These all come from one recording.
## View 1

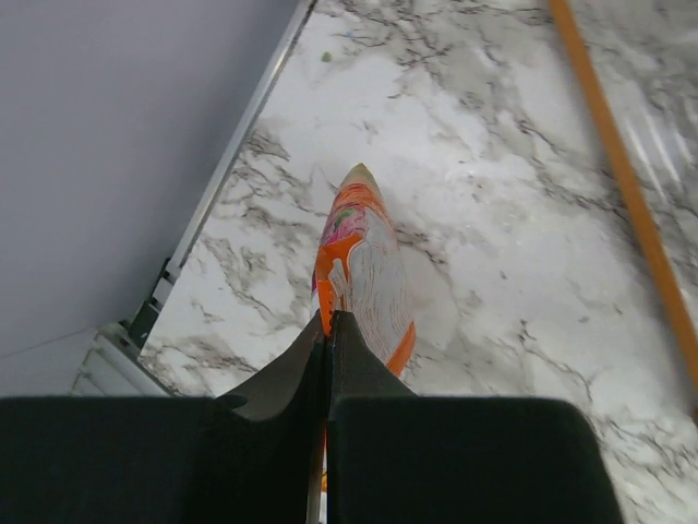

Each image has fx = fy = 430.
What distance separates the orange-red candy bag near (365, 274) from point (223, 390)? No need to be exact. 241 millimeters
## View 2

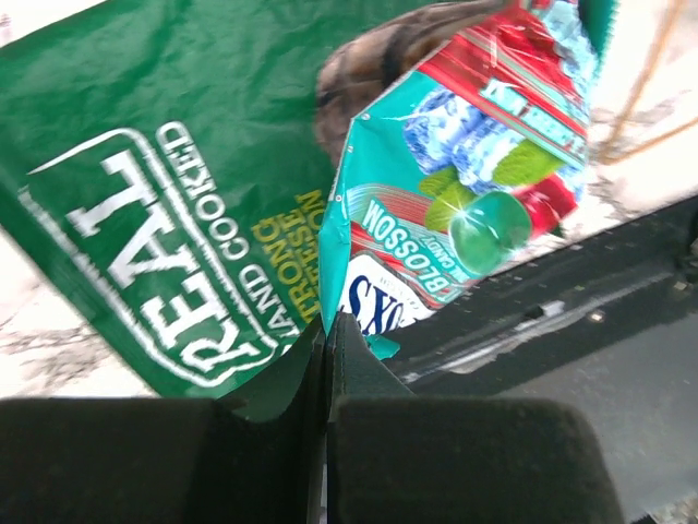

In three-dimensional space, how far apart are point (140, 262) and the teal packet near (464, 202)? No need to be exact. 145 millimeters
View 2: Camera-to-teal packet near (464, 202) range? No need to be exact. 148 millimeters
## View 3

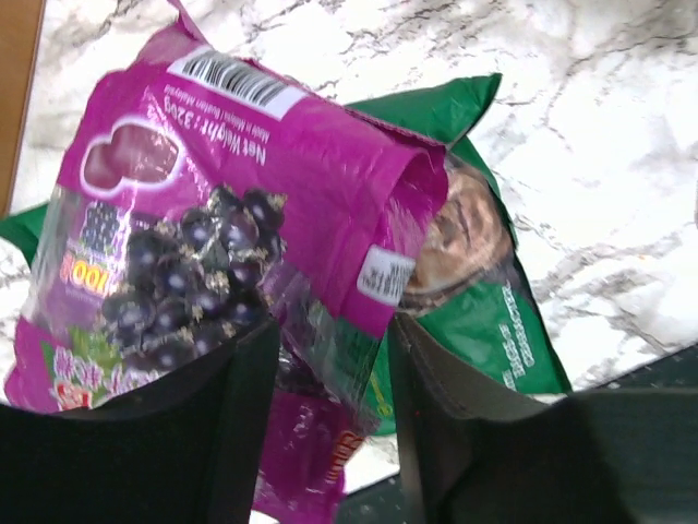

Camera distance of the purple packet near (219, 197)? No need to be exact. 132 millimeters
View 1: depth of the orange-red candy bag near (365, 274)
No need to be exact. 170 millimeters
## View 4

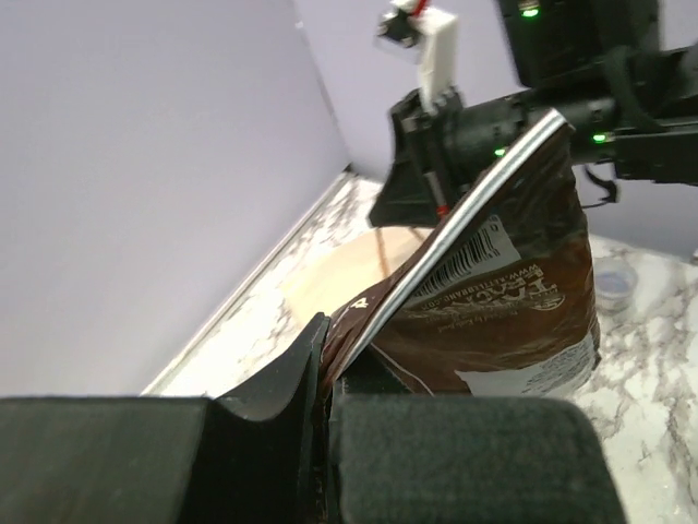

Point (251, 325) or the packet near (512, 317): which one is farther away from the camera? point (251, 325)
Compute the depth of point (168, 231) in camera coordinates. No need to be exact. 688 millimeters
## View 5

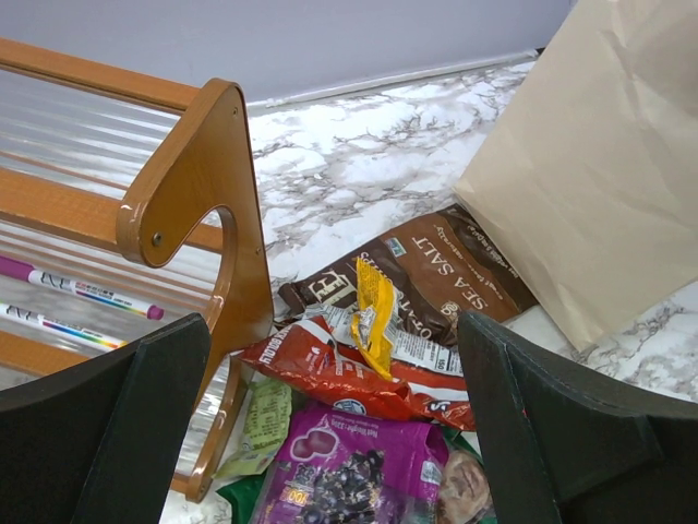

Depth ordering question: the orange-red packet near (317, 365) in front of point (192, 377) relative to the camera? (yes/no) no
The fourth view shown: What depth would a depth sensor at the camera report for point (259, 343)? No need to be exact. 729 millimeters
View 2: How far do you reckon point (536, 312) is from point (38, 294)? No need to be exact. 330 millimeters
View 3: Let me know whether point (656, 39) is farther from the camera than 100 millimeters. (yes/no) yes
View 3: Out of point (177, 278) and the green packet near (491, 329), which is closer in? point (177, 278)
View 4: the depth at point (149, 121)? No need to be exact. 610 millimeters
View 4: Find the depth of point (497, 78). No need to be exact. 628 millimeters
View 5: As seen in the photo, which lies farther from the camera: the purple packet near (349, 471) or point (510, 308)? point (510, 308)
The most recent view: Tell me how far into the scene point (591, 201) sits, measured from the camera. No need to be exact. 397 millimeters
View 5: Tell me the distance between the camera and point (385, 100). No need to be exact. 692 millimeters
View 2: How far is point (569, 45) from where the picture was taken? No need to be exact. 136 millimeters
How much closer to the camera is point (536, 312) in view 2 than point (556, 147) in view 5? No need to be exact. 84 millimeters
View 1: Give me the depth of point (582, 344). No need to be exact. 266 millimeters
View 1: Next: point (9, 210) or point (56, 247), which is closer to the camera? point (9, 210)
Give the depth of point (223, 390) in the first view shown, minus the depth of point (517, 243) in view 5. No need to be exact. -142 millimeters
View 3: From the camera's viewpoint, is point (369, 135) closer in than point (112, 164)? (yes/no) yes
